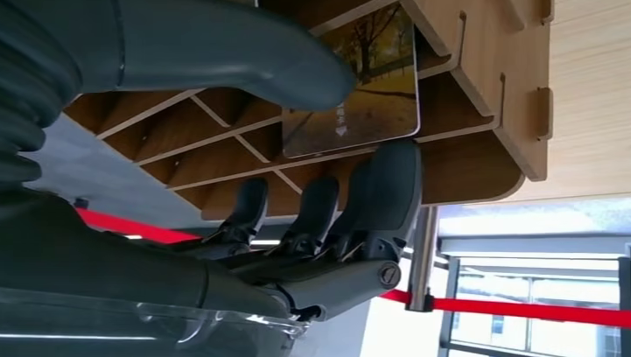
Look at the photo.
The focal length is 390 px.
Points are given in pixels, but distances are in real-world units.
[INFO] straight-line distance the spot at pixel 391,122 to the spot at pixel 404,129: 0.7 cm
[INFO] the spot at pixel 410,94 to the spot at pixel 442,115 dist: 3.6 cm
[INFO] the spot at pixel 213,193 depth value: 32.5 cm
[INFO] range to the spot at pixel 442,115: 18.2 cm
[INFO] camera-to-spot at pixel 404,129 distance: 15.3 cm
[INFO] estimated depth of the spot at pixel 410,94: 15.4 cm
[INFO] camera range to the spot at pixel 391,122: 15.7 cm
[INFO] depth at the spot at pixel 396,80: 15.8 cm
